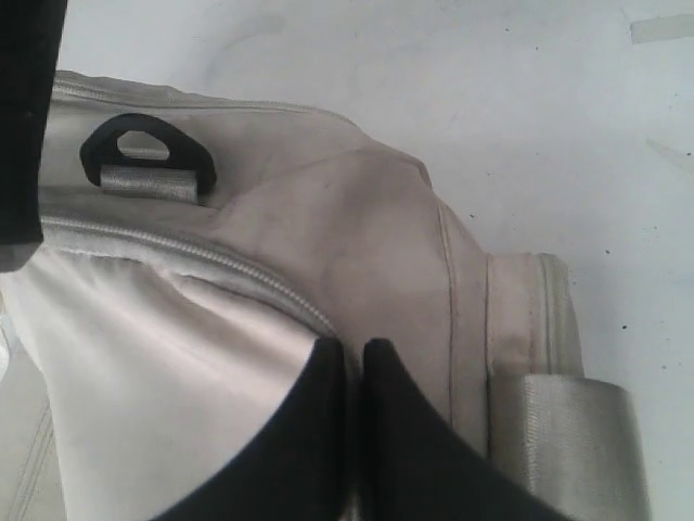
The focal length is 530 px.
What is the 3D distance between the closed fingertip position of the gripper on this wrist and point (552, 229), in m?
0.224

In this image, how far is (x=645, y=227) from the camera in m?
0.293

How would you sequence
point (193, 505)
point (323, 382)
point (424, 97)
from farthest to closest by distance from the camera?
point (424, 97) > point (323, 382) > point (193, 505)

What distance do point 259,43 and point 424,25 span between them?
0.142 meters

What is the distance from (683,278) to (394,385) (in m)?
0.247

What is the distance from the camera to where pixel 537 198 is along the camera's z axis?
0.317 meters

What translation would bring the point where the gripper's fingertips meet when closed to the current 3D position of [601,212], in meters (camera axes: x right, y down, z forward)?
(0.143, -0.045, 0.184)

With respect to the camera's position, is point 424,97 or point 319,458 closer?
point 319,458

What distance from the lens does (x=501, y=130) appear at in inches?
13.49

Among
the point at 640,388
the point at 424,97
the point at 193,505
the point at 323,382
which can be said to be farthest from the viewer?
the point at 424,97

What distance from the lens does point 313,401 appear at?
0.089 m

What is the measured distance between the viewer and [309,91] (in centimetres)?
41.3

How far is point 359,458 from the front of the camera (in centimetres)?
11.1

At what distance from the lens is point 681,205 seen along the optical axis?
29.2cm

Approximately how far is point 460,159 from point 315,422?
0.932ft

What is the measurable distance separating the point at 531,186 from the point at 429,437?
10.62 inches

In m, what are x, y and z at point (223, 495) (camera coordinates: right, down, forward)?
(-0.014, 0.031, 0.064)

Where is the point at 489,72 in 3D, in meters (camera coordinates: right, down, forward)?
(0.098, -0.111, 0.364)

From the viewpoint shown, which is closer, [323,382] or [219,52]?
[323,382]

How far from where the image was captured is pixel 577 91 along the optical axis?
0.337m

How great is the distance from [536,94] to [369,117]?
0.112 metres

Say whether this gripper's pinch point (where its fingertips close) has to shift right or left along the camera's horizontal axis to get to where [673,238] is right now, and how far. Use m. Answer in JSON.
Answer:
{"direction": "right", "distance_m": 0.172}

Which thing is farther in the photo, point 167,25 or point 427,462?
point 167,25

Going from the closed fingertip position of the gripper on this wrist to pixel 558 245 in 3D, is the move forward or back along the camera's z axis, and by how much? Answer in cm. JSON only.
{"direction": "forward", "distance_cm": 18.2}

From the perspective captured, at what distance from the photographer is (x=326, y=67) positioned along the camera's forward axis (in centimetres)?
41.6

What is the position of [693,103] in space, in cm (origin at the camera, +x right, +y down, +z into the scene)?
(20.2, -7.7, 31.2)

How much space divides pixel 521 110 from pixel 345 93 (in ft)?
0.421
